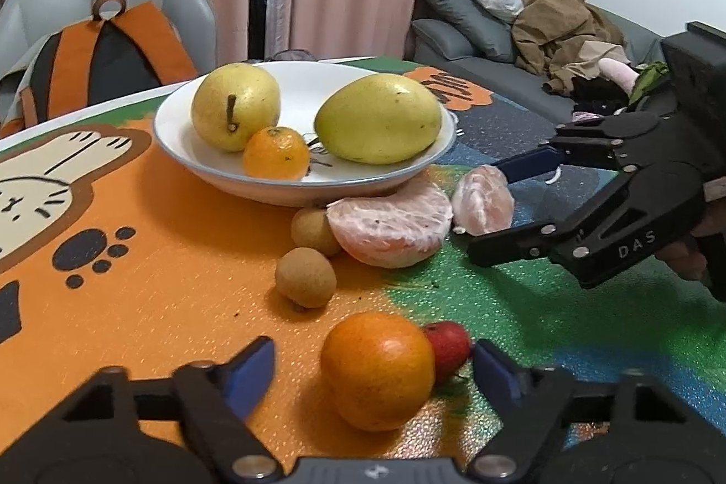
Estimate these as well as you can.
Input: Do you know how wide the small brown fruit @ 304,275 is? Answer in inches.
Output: 1.1 in
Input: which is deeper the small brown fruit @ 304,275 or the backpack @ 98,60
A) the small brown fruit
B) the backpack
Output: B)
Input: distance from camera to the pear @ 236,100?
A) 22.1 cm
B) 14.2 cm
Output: A)
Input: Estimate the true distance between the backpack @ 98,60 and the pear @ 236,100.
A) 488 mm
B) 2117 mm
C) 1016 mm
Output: A)
